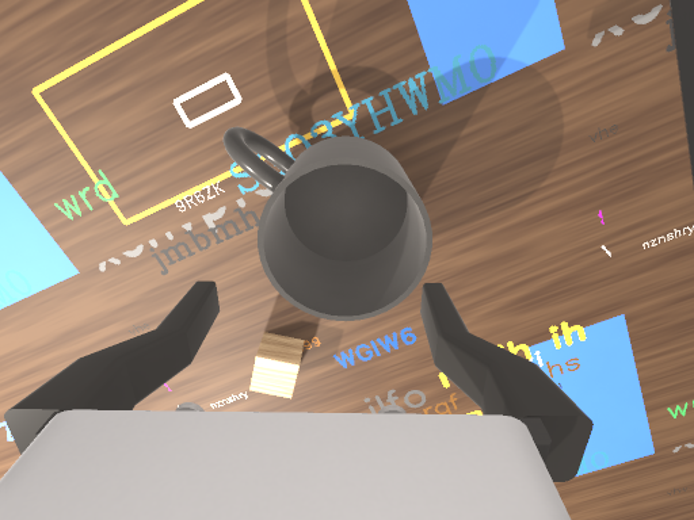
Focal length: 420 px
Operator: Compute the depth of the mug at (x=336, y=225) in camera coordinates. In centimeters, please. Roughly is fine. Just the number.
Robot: 28
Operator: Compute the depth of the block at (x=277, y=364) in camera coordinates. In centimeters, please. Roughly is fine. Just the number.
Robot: 29
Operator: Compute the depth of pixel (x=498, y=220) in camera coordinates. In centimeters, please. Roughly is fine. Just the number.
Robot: 28
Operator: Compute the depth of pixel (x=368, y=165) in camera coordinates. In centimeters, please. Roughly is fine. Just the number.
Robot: 19
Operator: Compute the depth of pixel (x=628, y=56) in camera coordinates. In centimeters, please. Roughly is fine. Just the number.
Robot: 24
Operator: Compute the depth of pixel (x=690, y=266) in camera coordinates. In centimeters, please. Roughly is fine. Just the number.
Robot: 29
